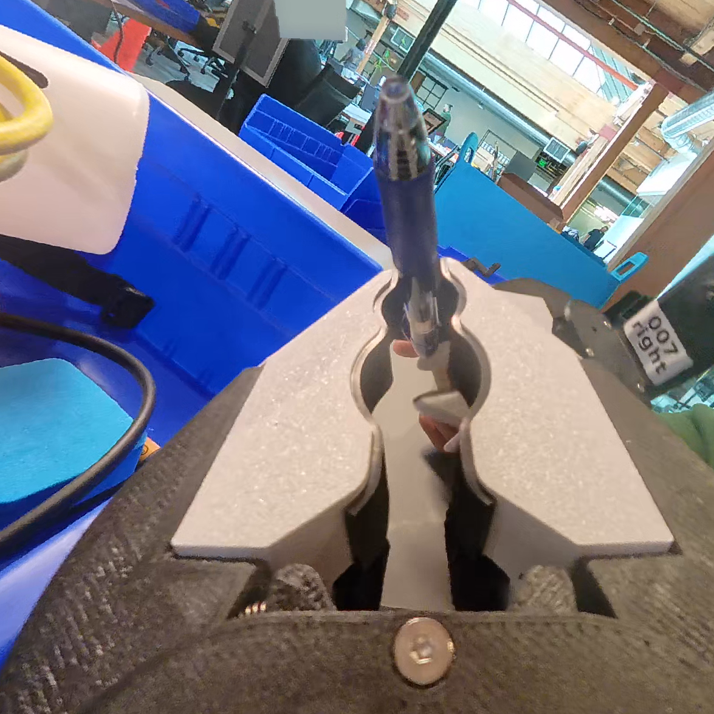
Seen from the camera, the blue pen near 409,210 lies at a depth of 0.103m.
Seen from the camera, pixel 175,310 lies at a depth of 0.253m.
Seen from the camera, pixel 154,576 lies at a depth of 0.067m.
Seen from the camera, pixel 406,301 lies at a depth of 0.132m.
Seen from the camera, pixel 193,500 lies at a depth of 0.076m.
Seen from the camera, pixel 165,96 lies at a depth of 0.659m.
